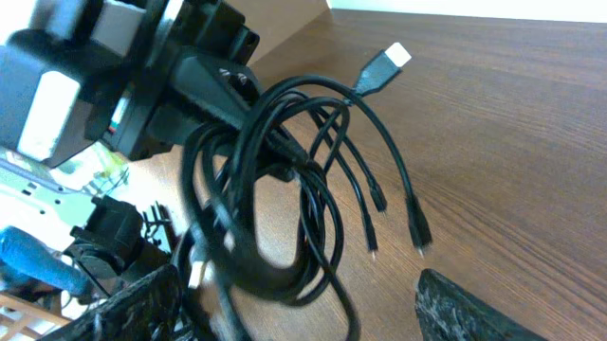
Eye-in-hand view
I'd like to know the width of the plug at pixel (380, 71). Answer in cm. 1.7 centimeters
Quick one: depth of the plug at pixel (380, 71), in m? 0.183 meters
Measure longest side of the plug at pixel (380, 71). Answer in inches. 1.5 inches
